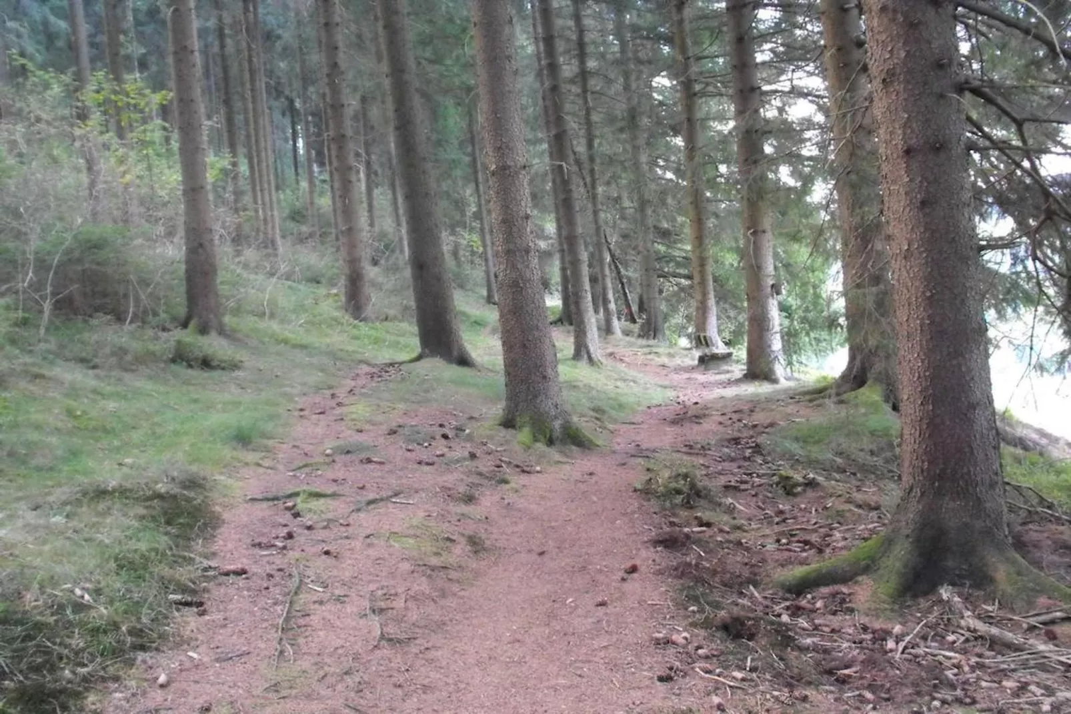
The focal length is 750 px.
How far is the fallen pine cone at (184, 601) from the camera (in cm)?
410.2
